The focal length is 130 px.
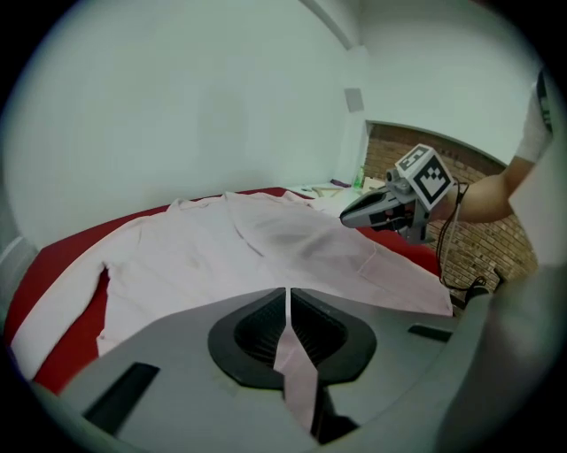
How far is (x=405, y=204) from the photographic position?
163mm

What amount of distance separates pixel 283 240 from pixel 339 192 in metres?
0.687

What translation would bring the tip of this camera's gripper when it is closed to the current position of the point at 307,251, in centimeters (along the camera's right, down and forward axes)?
(3.2, 0.1, 14.2)

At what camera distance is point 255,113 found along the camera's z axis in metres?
0.490

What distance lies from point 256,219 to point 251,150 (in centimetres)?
39.6

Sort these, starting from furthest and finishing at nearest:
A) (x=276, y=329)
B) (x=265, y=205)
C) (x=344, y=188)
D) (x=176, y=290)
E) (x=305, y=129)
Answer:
(x=344, y=188), (x=305, y=129), (x=265, y=205), (x=176, y=290), (x=276, y=329)

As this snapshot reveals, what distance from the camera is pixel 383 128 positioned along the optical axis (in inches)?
37.57

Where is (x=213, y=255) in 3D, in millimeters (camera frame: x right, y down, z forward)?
(-130, 56, 215)

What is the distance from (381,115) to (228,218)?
1.413m

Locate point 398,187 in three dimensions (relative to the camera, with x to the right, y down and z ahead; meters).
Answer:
(0.173, -0.057, 0.170)

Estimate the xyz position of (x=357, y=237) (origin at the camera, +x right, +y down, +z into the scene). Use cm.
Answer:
(17.1, 3.5, 30.5)

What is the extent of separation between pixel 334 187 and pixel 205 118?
34.60 inches

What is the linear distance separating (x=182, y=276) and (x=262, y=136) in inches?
25.10

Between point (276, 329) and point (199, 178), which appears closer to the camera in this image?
point (276, 329)

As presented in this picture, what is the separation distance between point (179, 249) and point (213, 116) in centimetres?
49.1

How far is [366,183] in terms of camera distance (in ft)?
2.550

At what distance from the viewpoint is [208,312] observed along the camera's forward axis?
2.45 inches

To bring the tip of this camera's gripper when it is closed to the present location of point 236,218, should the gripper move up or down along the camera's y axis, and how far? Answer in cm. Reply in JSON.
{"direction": "up", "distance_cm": 6.8}

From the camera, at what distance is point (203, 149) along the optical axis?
41.9 cm

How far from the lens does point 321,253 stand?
25.2 cm

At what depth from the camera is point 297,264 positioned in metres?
0.220

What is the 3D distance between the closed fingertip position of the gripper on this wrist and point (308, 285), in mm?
86

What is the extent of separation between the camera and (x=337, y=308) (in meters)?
0.071

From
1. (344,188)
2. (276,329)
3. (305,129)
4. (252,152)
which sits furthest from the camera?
(344,188)

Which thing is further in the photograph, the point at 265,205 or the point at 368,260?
the point at 265,205

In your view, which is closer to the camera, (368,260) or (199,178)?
(368,260)

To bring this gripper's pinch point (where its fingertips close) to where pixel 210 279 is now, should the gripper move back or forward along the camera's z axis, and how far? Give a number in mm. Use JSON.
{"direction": "forward", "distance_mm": 59}
